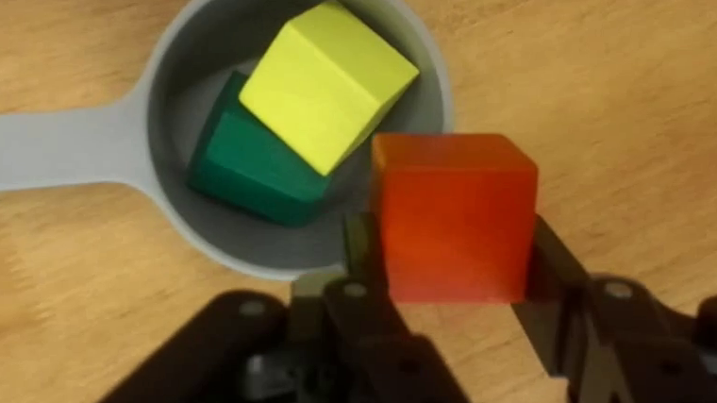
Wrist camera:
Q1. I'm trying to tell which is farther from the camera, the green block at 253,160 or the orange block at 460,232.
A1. That's the green block.

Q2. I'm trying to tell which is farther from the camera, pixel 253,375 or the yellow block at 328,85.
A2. That's the yellow block at 328,85.

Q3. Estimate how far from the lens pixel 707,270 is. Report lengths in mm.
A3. Depth: 308 mm.

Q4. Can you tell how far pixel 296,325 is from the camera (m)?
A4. Roughly 0.123 m.

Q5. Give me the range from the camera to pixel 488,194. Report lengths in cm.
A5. I'd say 14.7 cm.

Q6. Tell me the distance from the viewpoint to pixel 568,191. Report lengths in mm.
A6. It's about 281 mm away.

